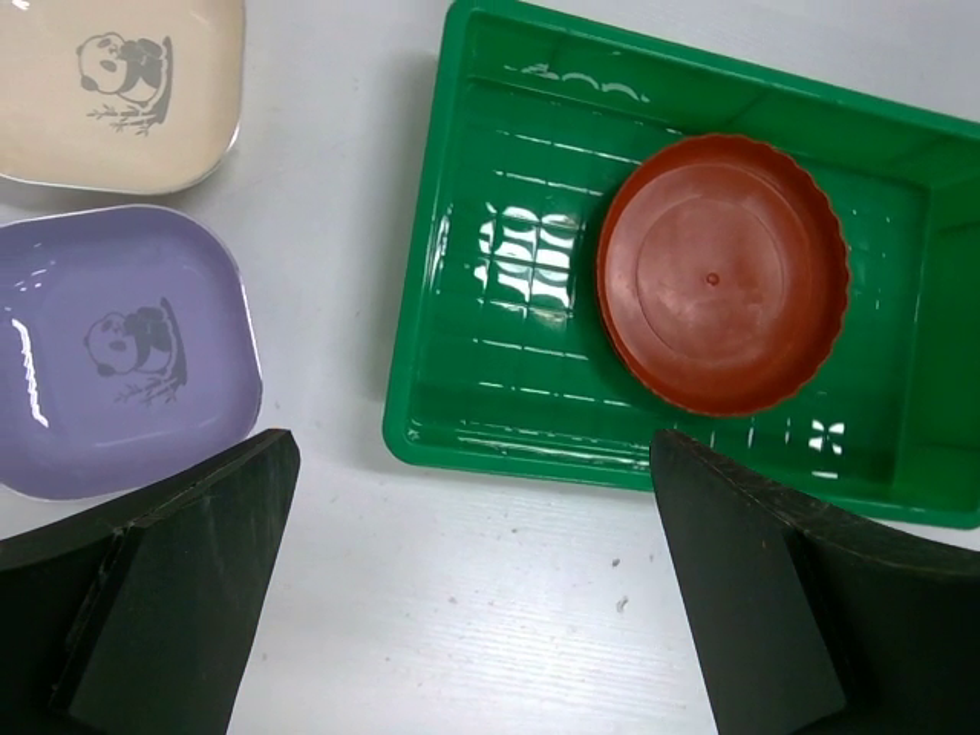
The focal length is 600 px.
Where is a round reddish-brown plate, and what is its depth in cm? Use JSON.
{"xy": [723, 251], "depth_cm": 38.6}
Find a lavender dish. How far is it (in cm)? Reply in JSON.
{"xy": [130, 378], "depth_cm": 33.2}
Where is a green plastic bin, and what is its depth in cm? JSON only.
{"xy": [512, 383], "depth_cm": 36.8}
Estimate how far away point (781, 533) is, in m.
0.08
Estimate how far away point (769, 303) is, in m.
0.39
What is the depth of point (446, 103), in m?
0.30
